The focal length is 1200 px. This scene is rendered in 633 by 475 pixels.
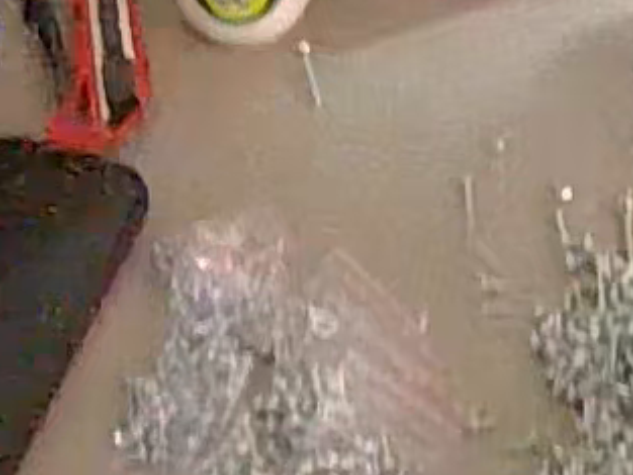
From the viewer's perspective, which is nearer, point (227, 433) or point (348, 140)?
point (227, 433)

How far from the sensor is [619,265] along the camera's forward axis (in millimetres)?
492

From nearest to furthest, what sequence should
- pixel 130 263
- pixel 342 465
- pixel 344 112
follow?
pixel 342 465 → pixel 130 263 → pixel 344 112

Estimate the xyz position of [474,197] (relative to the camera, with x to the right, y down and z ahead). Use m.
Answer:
(0.067, -0.017, 0.518)

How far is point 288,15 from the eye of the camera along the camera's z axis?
21.95 inches

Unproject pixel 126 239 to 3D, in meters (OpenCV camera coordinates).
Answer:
(-0.080, 0.001, 0.498)

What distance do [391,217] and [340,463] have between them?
0.119 m

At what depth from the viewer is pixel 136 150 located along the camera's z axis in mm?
523

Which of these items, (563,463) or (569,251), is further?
(569,251)

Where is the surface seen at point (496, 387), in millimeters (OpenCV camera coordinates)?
(67, 56, 461)

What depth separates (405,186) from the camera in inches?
20.37

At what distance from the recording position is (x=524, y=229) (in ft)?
1.667

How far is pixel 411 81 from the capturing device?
56.8 cm

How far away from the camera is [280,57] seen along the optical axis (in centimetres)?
56.2

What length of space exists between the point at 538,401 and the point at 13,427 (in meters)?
0.198

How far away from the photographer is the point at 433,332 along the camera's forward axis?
18.63 inches

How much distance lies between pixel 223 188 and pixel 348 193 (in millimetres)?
53

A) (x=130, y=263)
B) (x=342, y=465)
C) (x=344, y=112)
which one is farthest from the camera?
(x=344, y=112)

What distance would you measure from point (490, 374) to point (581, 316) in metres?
0.044

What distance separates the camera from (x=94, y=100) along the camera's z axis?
53.3 centimetres

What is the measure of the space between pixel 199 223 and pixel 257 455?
0.107m

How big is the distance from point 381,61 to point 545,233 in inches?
4.90

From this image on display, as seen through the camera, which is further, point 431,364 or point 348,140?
point 348,140
